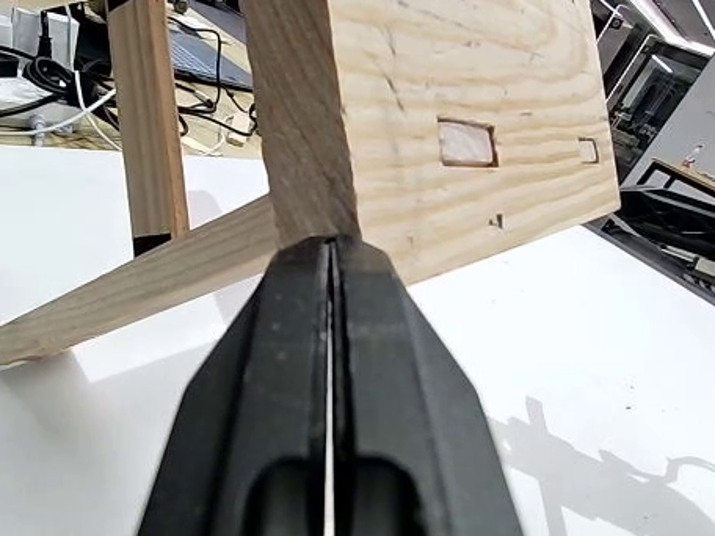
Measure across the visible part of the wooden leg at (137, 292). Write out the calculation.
Actual size ≈ 1.9 cm
Edge pixels: (125, 265), (149, 316)
Size in the image = sqrt((149 - 125)^2 + (316 - 265)^2) = 56 px
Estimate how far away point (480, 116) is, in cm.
14.7
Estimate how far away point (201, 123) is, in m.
0.667
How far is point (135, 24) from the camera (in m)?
0.175
